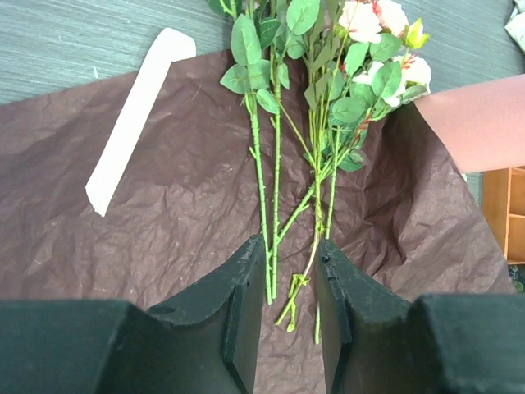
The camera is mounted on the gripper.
Operator: Because of the flower at (x=359, y=20), which side of the frame is the risky lane, left or right?
Robot: right
Operator: With the gripper at the image centre, which of its sides is more likely to bump the flower at (x=359, y=20), left or right?
Robot: right
